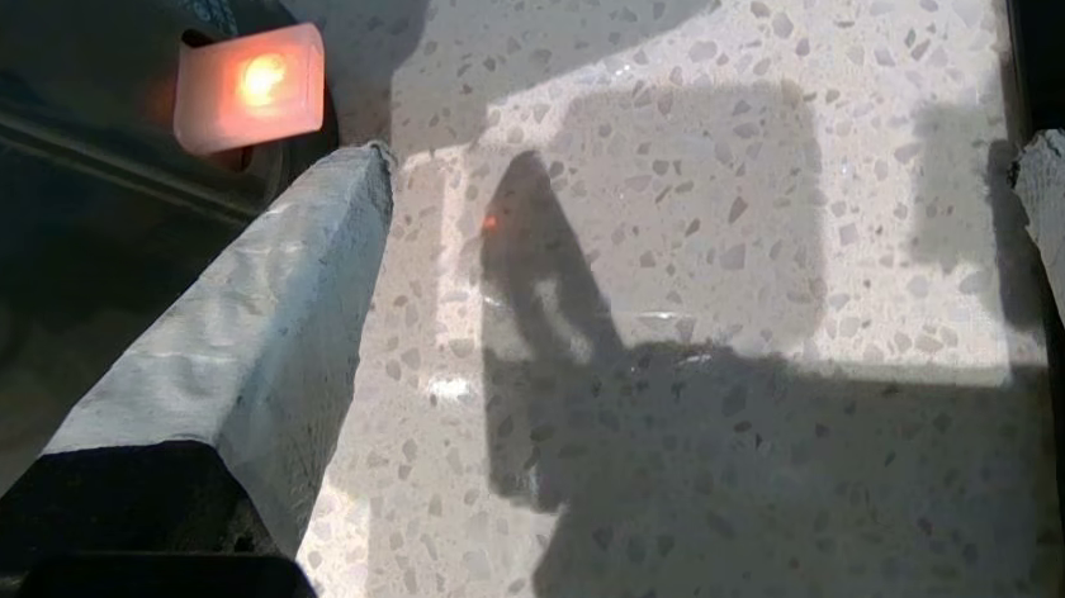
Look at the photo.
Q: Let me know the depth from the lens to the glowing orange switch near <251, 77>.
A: 126mm.
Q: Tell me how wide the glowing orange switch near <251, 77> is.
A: 24mm.
